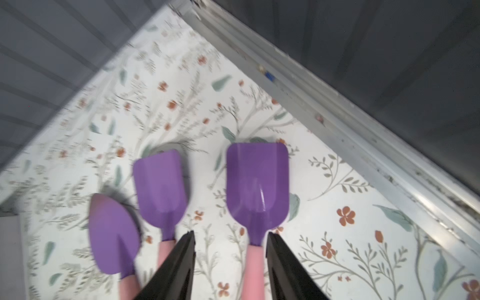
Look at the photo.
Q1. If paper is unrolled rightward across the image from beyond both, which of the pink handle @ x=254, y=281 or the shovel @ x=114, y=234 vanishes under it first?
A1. The shovel

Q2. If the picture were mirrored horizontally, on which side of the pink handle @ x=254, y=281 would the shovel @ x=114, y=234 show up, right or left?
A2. Right

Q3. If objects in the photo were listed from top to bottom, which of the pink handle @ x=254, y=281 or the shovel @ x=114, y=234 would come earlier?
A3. The shovel

